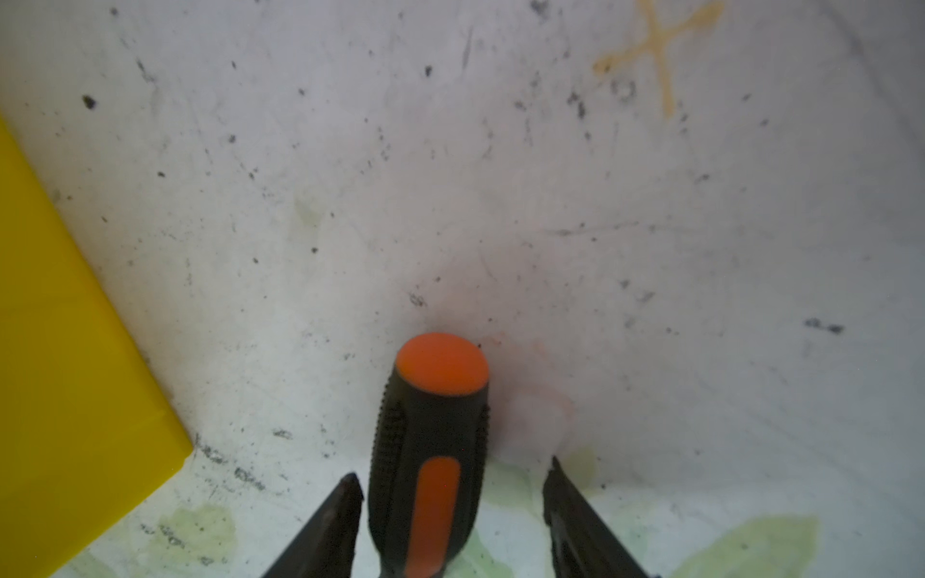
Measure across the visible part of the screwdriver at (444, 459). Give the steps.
Real size ≈ 2.7 cm
Edge pixels: (372, 450), (484, 464)
Apparent size = √((484 − 372)² + (464 − 450)²) = 113 px
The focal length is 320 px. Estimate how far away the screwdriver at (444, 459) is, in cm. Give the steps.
Distance = focal length × real size ÷ apparent size = 320 × 2.7 ÷ 113 = 7.6 cm
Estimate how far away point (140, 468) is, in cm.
9.9
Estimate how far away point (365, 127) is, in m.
0.082
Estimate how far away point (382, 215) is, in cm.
8.7
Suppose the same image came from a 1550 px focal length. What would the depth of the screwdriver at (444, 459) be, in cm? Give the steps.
Distance = focal length × real size ÷ apparent size = 1550 × 2.7 ÷ 113 = 37.0 cm
